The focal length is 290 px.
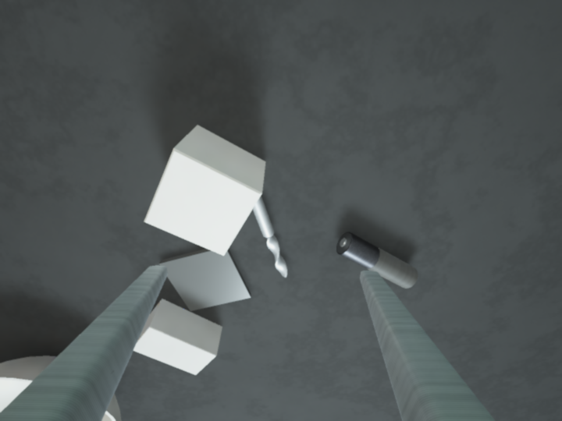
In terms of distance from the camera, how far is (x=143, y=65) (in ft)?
0.521

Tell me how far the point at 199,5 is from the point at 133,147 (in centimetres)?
9.1

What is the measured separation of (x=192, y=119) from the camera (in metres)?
0.174

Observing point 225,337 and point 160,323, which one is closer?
point 160,323

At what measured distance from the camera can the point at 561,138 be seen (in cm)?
18.1

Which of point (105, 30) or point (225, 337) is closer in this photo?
point (105, 30)

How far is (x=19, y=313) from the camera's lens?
0.257 meters

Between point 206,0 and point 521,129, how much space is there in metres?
0.199

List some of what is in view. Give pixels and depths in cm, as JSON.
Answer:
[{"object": "tile", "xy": [206, 278], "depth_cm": 23.2}, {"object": "block", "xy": [207, 190], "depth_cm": 14.5}, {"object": "battery", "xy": [376, 260], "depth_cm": 20.8}]

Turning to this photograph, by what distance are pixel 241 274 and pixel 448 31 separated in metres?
0.209

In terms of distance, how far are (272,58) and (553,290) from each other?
29.9 cm

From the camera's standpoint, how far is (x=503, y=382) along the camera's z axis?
0.319 meters

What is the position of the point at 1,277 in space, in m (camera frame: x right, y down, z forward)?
(-0.230, 0.056, 0.236)

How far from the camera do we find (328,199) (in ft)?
0.662

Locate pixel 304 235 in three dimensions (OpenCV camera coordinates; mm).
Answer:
(18, 19, 217)

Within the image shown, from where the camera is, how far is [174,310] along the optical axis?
24.8 cm

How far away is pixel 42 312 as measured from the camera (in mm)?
257

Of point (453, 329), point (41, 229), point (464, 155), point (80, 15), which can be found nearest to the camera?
point (80, 15)
